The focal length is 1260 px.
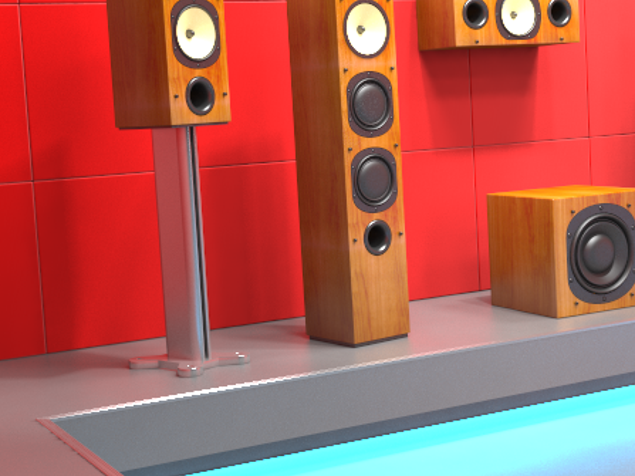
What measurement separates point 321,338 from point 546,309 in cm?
70

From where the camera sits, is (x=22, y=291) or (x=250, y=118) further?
(x=250, y=118)

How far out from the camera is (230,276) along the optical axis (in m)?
3.92

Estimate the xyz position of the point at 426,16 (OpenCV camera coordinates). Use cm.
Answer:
(36, -72, 409)

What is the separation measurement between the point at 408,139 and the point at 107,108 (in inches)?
40.4

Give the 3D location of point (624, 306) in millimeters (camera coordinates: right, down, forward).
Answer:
(944, 210, 3839)

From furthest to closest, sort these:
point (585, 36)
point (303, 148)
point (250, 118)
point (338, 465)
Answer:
point (585, 36) > point (250, 118) > point (303, 148) > point (338, 465)

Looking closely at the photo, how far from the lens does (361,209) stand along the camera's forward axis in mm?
3468

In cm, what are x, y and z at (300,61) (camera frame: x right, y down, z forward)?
(-5, -49, 354)

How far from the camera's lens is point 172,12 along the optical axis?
3.17m

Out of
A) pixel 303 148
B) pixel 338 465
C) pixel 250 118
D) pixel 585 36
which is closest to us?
pixel 338 465

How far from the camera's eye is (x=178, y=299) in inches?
132

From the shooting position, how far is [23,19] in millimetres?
3577

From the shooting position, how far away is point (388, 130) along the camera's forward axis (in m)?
3.51

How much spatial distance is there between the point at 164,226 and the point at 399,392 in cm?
76

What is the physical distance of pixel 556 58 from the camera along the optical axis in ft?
14.5

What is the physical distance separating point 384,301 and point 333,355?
0.24 meters

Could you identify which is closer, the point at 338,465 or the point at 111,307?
the point at 338,465

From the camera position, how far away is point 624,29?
4537mm

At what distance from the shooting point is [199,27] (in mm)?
3259

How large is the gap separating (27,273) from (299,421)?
98 cm

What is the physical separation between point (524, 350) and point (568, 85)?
1334 millimetres

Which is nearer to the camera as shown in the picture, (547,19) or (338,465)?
(338,465)
